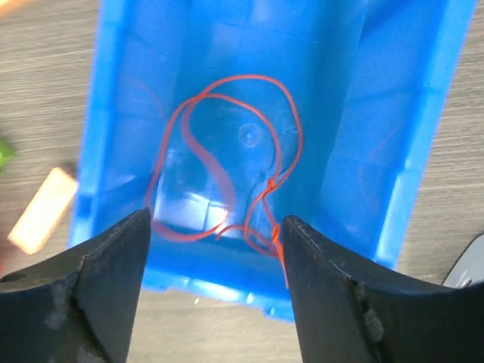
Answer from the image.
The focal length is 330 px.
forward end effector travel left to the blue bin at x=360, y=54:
13 cm
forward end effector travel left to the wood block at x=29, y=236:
5 cm
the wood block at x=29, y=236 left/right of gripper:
left
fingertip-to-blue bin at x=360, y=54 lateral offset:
right: 10 cm
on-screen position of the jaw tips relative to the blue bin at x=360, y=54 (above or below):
below
